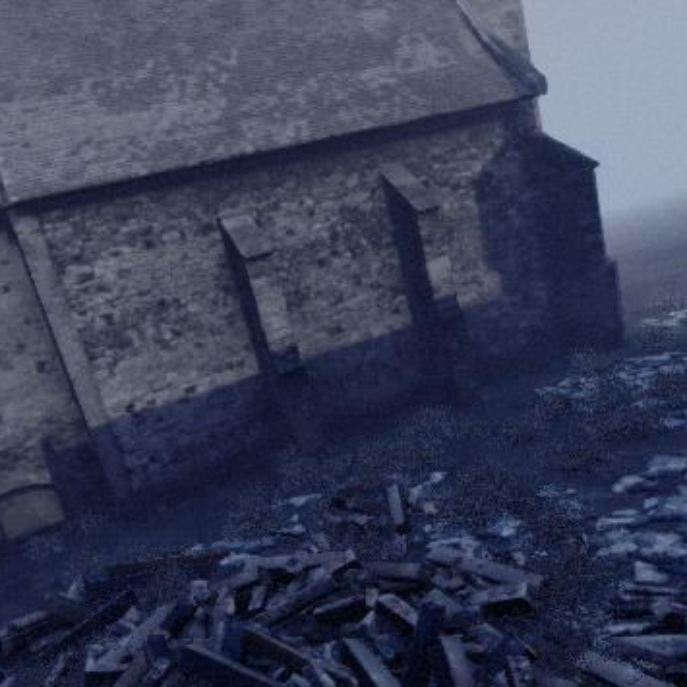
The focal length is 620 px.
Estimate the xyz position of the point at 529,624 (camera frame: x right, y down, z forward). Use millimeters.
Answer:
(1778, 2695, 5682)

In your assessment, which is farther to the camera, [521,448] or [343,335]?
[343,335]

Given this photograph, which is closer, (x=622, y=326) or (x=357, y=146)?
(x=357, y=146)

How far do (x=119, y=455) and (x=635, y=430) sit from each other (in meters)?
10.1

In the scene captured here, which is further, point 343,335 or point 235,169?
point 343,335

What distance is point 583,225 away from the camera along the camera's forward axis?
57.5ft

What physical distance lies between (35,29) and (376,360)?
1083 centimetres

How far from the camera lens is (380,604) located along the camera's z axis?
5.96 metres

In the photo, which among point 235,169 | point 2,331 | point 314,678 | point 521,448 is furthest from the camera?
point 235,169

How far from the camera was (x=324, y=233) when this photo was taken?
15386 millimetres

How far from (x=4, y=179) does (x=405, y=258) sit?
900 centimetres

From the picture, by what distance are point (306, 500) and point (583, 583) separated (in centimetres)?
619

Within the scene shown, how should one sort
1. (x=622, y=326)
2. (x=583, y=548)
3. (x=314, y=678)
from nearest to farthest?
1. (x=314, y=678)
2. (x=583, y=548)
3. (x=622, y=326)

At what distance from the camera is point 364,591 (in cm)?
647

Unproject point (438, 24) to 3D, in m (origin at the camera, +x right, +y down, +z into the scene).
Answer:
(2.46, -8.34, 18.65)

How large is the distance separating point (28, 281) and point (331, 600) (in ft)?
33.0

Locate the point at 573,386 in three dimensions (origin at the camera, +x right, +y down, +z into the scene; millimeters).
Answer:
(5343, 1105, 14916)

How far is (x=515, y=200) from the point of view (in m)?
17.8

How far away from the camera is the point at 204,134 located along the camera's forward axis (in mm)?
14312

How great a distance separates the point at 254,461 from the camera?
14.4 m

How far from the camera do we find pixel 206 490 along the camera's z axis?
13853 millimetres

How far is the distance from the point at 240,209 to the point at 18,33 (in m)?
6.35

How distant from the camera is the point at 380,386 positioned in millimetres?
15908
